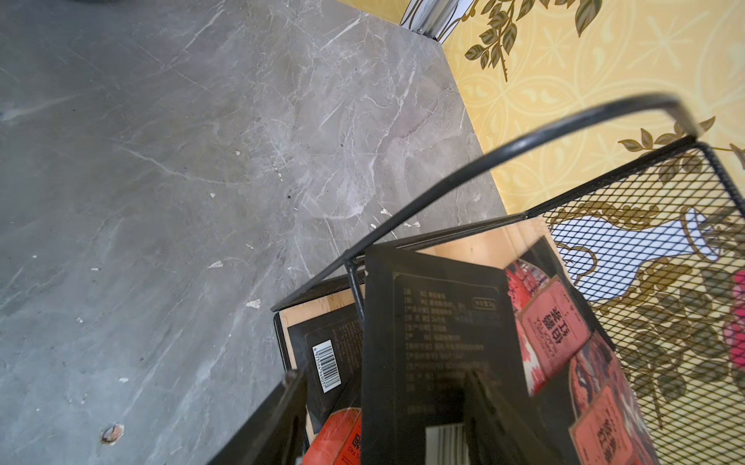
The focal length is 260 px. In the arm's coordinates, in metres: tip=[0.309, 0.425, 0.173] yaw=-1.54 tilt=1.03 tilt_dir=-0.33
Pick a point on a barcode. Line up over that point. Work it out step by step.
Barcode: at (326, 362)
Going straight down, the gripper lands at: (382, 382)
Offset right in the picture: about 0.031 m, after correcting for the viewing angle (in raw pixels, the point is left of the landing spot)
Offset up in the picture: about 0.010 m
Picture right, in the arm's axes = (cos(yaw), sin(yaw)) = (cos(-1.54), sin(-1.54)) = (0.031, -1.000)
Picture up, in the arm's axes = (-sin(yaw), cos(yaw)) = (1.000, 0.031)
Move = offset right * picture right + offset up * picture up = 0.031 * (0.031, -1.000) + 0.010 * (1.000, 0.031) = (0.011, -0.031) m
Goal = tip + move = (0.309, 0.425) + (0.011, -0.031) = (0.320, 0.394) m
Length of the move = sqrt(0.011^2 + (-0.031)^2) = 0.033 m
Lined up to begin with (within 0.02 m)? 0.033 >= 0.02, so no
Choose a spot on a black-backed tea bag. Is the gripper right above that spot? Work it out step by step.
Black-backed tea bag: at (435, 329)
Going straight down, the gripper lands at: (382, 382)
Offset right in the picture: about 0.017 m
Offset up in the picture: about 0.016 m
Picture right, in the arm's axes = (cos(yaw), sin(yaw)) = (cos(-1.54), sin(-1.54)) = (0.031, -1.000)
Picture up, in the arm's axes = (-sin(yaw), cos(yaw)) = (1.000, 0.031)
Move = offset right * picture right + offset up * picture up = 0.017 * (0.031, -1.000) + 0.016 * (1.000, 0.031) = (0.017, -0.017) m
Goal = tip + move = (0.309, 0.425) + (0.017, -0.017) = (0.326, 0.408) m
Length of the move = sqrt(0.017^2 + (-0.017)^2) = 0.024 m
Lined up (within 0.02 m)? 0.024 >= 0.02, so no
